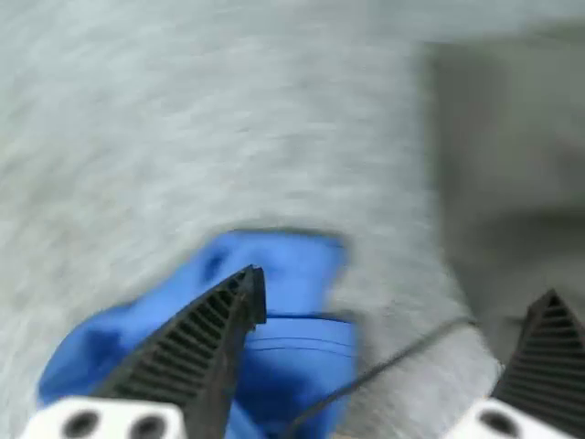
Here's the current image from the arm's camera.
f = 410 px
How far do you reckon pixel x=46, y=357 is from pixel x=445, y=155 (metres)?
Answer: Roughly 0.28 m.
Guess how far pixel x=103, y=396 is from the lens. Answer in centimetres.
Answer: Roughly 8 cm.
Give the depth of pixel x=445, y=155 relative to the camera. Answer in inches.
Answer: Roughly 8 in.
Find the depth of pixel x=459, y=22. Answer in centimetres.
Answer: Roughly 20 cm.
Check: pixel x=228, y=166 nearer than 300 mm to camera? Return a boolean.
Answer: True
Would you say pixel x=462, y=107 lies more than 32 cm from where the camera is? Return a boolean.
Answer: False
